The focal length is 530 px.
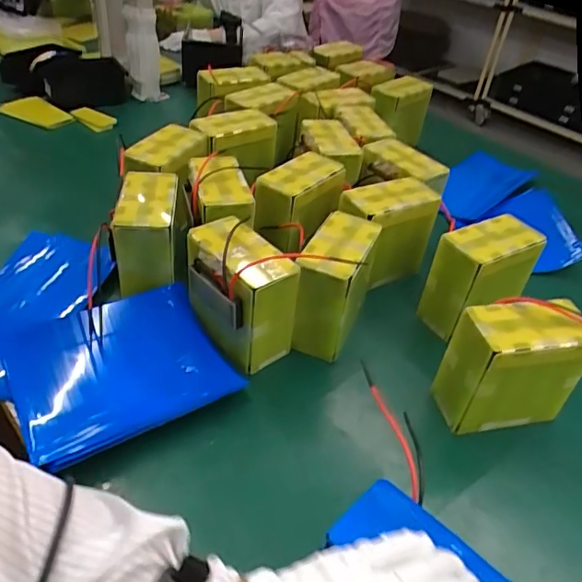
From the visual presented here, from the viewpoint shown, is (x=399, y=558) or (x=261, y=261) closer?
(x=399, y=558)

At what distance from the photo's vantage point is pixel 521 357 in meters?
0.561

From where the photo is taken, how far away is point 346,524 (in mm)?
376

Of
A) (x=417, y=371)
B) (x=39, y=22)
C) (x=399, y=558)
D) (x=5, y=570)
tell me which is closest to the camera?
(x=5, y=570)

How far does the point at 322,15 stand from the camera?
2.560m

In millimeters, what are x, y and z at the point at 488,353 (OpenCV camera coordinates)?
(207, 65, 552)

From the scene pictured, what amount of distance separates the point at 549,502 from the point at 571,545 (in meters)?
0.044

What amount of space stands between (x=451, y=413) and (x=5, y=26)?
1493 millimetres

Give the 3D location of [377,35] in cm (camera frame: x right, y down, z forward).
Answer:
(39.4, -116.9, 240.4)

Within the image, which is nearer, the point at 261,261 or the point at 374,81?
the point at 261,261

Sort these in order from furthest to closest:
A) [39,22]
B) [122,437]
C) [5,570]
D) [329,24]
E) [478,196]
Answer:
[329,24] → [39,22] → [478,196] → [122,437] → [5,570]

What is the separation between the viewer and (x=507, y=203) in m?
1.042

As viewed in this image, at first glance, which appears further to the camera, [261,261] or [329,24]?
[329,24]

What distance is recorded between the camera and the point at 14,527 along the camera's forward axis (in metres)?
0.293

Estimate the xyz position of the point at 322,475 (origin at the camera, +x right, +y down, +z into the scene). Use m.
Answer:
(0.038, 0.223, 0.634)

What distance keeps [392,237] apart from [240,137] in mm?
332

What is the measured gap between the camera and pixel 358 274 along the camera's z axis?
0.660m

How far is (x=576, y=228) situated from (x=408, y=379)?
20.71 inches

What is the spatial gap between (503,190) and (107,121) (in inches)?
34.20

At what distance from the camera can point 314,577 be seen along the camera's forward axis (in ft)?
1.065

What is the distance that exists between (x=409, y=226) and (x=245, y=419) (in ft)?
1.255

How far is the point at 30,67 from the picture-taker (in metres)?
1.230

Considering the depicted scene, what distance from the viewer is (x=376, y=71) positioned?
50.23 inches
